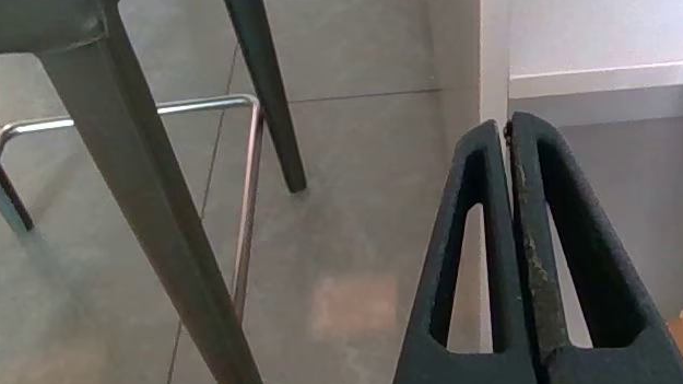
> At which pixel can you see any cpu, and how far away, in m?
No cpu in view, so I can't say.
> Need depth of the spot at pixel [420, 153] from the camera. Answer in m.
1.051 meters
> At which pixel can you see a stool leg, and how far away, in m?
[167, 240], 0.497 meters
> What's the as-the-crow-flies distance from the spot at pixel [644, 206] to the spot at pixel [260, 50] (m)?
0.486 meters
